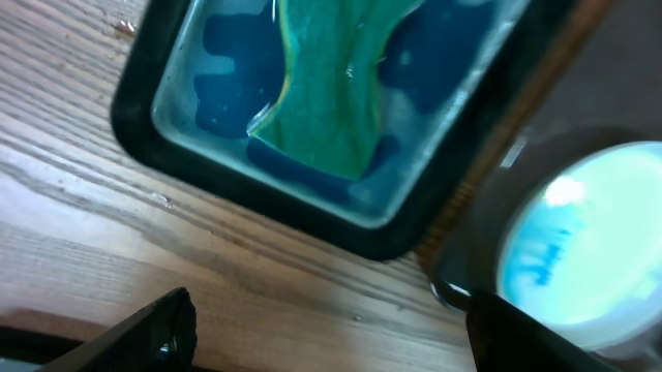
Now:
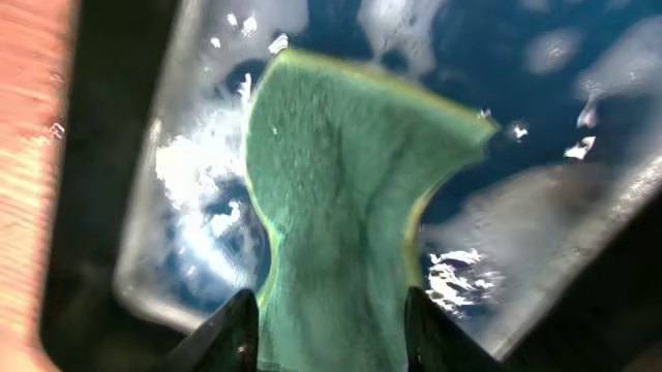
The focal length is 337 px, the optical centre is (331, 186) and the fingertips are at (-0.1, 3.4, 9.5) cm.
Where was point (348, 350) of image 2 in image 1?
[334, 132]
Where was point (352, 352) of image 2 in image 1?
[336, 133]
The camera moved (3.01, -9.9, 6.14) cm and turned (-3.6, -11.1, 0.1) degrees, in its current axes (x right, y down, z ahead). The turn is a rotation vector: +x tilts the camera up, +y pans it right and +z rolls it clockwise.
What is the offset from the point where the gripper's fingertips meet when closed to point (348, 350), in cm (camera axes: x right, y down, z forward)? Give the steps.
Match in image 1: (334, 132)
Lens distortion: small
Corrected for the turn = (334, 132) rotated by (3.6, 11.1, -0.1) degrees = (401, 109)
Disparity in y = 109 - 350 = -241 px
Pixels from centre = 109 - 186 = -77 px
Depth = (focal length · move down - pixels from centre · move ahead) / disparity = (337 · (-9.9) - (-77) · 6.14) / (-241) = (-3336.3 - (-472.78)) / (-241) = -2863.52 / (-241) = 11.9 cm
Right of the camera = (x - centre x) · depth / focal length = (348 - 331) · 11.9 / 337 = 0.6 cm
Down from the camera = (y - centre y) · depth / focal length = (350 - 186) · 11.9 / 337 = 5.8 cm
From the fingertips = (right, down, depth) - fingertips = (0.6, 5.8, 11.9) - (-0.1, 3.4, 9.5) = (0.7, 2.4, 2.4) cm
Would the fingertips close on that exact spot? no
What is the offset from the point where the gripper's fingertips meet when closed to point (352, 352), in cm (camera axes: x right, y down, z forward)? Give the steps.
Match in image 1: (336, 133)
Lens distortion: small
Corrected for the turn = (336, 133) rotated by (3.6, 11.1, -0.1) degrees = (403, 109)
Disparity in y = 109 - 352 = -243 px
Pixels from centre = 109 - 186 = -77 px
Depth = (focal length · move down - pixels from centre · move ahead) / disparity = (337 · (-9.9) - (-77) · 6.14) / (-243) = (-3336.3 - (-472.78)) / (-243) = -2863.52 / (-243) = 11.8 cm
Right of the camera = (x - centre x) · depth / focal length = (352 - 331) · 11.8 / 337 = 0.7 cm
Down from the camera = (y - centre y) · depth / focal length = (352 - 186) · 11.8 / 337 = 5.8 cm
From the fingertips = (right, down, depth) - fingertips = (0.7, 5.8, 11.8) - (-0.1, 3.4, 9.5) = (0.8, 2.4, 2.3) cm
Would the fingertips close on that exact spot? no
